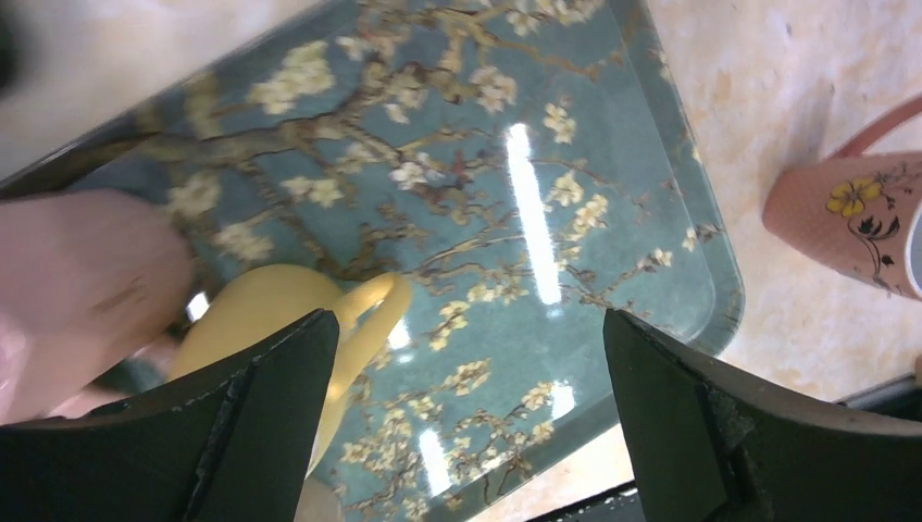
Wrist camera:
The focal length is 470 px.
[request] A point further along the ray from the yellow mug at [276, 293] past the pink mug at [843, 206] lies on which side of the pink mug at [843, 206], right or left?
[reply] Right.
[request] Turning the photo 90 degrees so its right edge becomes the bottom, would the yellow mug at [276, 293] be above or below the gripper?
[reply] Above.
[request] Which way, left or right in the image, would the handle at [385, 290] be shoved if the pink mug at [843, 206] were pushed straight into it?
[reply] Left.
